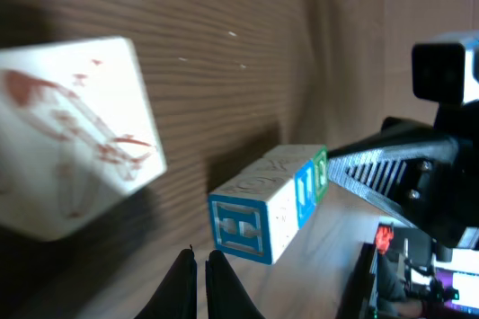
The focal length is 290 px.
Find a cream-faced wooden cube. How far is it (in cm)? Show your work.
Position in the image: (36, 109)
Opposite edges: (13, 48), (97, 216)
Size in pixels = sqrt((97 - 13)^2 + (216 - 48)^2) = 188 px
Actual size: about 3.0 cm
Depth = focal length * actual size / size in pixels = 290 * 3.0 / 188 = 4.6 cm
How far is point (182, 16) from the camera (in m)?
0.12
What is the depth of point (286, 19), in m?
0.20
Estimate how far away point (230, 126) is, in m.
0.15
